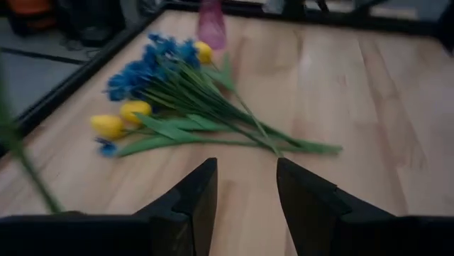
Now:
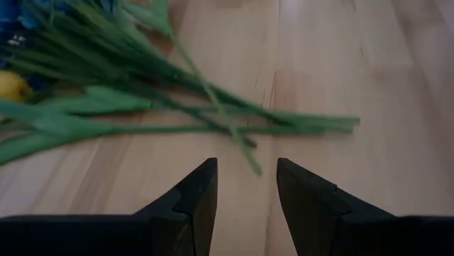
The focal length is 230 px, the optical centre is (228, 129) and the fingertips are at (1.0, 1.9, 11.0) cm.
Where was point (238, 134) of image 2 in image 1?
[277, 150]
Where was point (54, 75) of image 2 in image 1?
[170, 106]
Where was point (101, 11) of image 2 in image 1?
[197, 74]
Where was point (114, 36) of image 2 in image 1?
[205, 88]
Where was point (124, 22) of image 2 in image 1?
[206, 80]
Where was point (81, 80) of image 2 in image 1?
[185, 110]
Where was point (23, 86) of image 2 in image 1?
[150, 110]
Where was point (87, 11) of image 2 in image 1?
[191, 74]
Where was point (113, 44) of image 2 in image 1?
[204, 93]
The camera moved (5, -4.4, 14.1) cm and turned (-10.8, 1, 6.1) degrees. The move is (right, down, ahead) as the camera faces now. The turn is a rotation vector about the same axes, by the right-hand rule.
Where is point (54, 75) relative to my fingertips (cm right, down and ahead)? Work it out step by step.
In image 1: (170, 106)
Lens distortion: small
Without the rotation = (170, 106) rotated by (10.8, -1, -6.1) degrees = (159, 68)
Parallax in x = 159 − 54 = 105 px
Pixels from centre = 159 − 228 = -69 px
Depth = (focal length × move right − pixels from centre × move ahead) / parallax = (230 × 5 − (-69) × 14.1) / 105 = (1150 − (-972.9)) / 105 = 2122.9 / 105 = 20.2 cm
Right of the camera ≈ -15.4 cm
Down from the camera ≈ -4.9 cm
From the fingertips = (right, down, depth) − fingertips = (-15.4, -4.9, 20.2) − (1.0, 1.9, 11.0) = (-16.4, -6.8, 9.2) cm
Would the fingertips close on that exact spot? no
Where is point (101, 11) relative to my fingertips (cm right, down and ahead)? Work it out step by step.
In image 1: (197, 74)
Lens distortion: small
Without the rotation = (197, 74) rotated by (10.8, -1, -6.1) degrees = (182, 29)
Parallax in x = 182 − 101 = 81 px
Pixels from centre = 182 − 228 = -46 px
Depth = (focal length × move right − pixels from centre × move ahead) / parallax = (230 × 5 − (-46) × 14.1) / 81 = (1150 − (-648.6)) / 81 = 1798.6 / 81 = 22.2 cm
Right of the camera ≈ -12.4 cm
Down from the camera ≈ -11.6 cm
From the fingertips = (right, down, depth) − fingertips = (-12.4, -11.6, 22.2) − (1.0, 1.9, 11.0) = (-13.4, -13.5, 11.2) cm
Would the fingertips close on that exact spot? no
